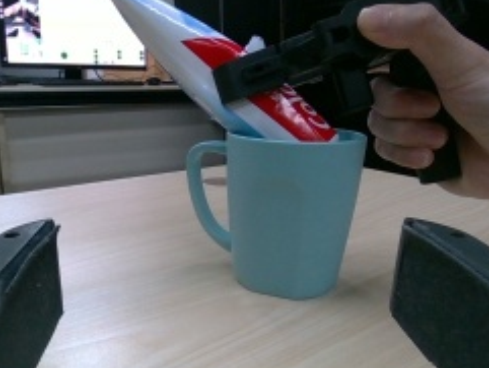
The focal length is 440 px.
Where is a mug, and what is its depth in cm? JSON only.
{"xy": [291, 177], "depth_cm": 25.0}
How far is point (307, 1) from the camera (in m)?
1.475
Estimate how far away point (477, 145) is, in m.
0.243
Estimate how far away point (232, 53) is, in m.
0.272
